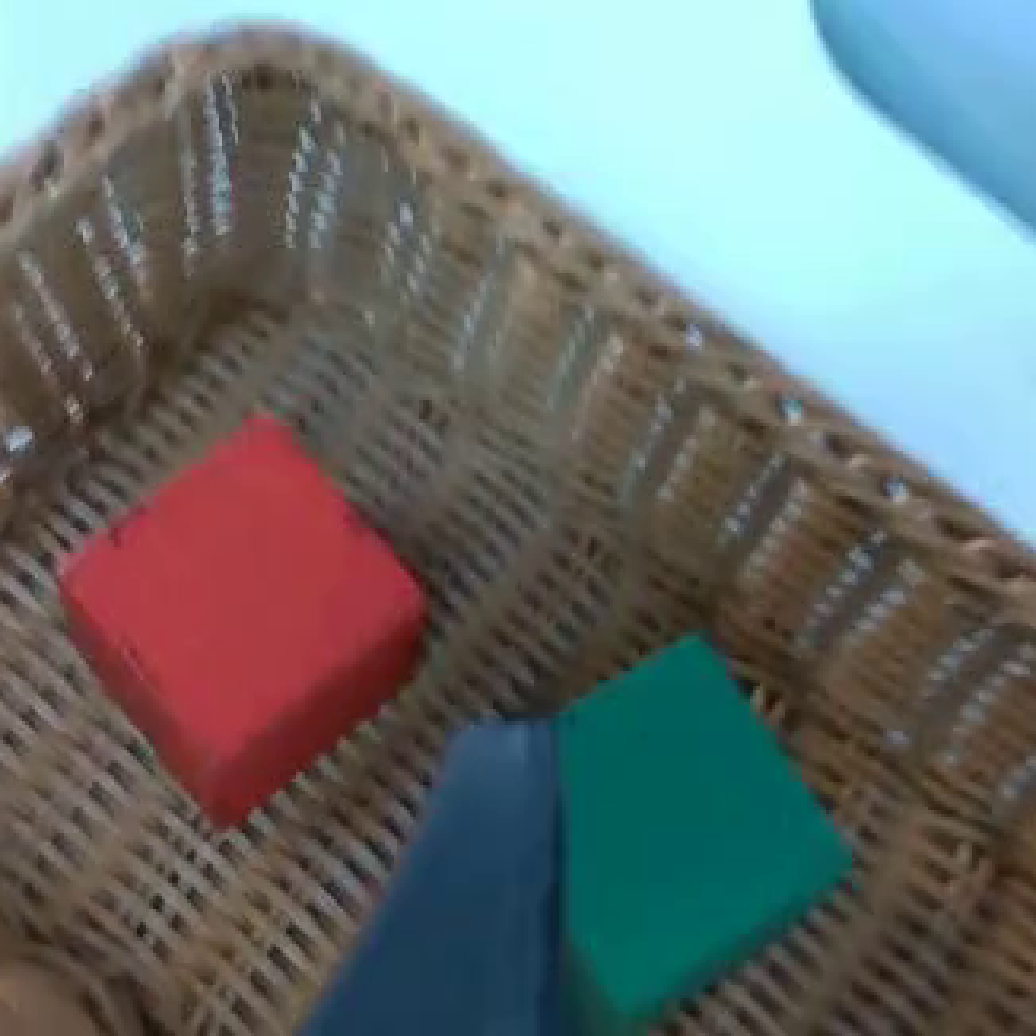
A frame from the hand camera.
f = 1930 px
Q: How wide does the red cube near x=246, y=614 measure? Roughly is fine.
A: 0.06 m
Q: If you stretched a string from the red cube near x=246, y=614 straight to the green cube near x=703, y=846, how long would it be? Roughly is fine.
A: 0.09 m
